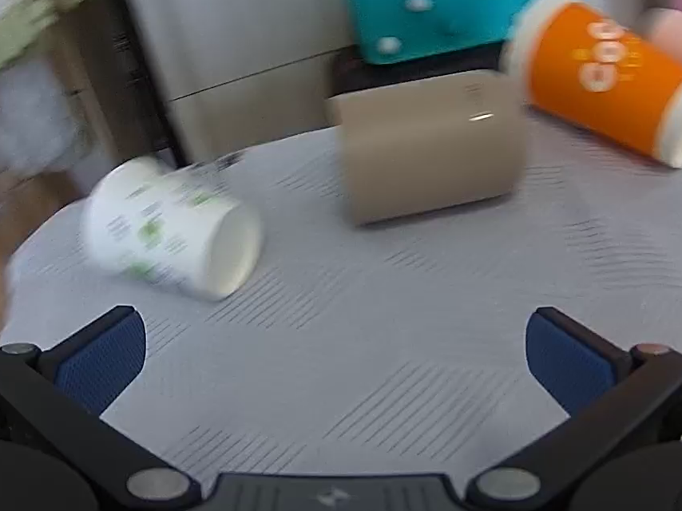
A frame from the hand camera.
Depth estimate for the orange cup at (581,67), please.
Somewhere near 36.0 cm.
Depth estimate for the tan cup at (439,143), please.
Somewhere near 31.6 cm.
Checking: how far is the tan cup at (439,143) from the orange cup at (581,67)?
Around 12.6 cm.
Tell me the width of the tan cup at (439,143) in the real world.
My estimate is 7.4 cm.
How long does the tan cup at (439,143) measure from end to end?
close to 10.5 cm
